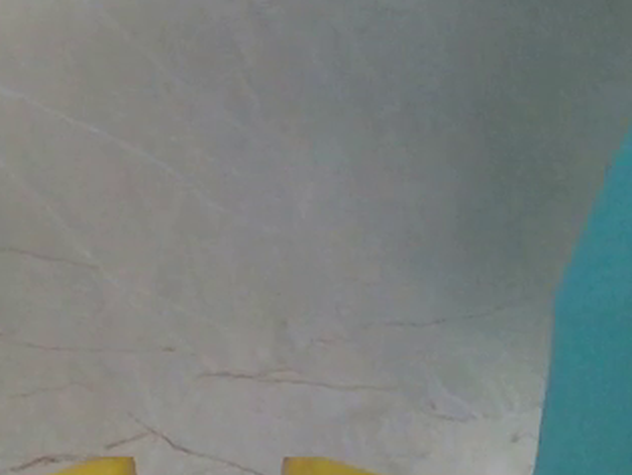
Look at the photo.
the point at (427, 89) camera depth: 20 centimeters
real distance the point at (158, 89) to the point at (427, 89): 7 centimeters
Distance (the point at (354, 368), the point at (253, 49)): 8 centimeters
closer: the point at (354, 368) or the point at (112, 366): the point at (112, 366)
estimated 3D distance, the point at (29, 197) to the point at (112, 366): 4 centimeters
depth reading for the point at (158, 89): 17 centimeters
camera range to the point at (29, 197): 16 centimeters
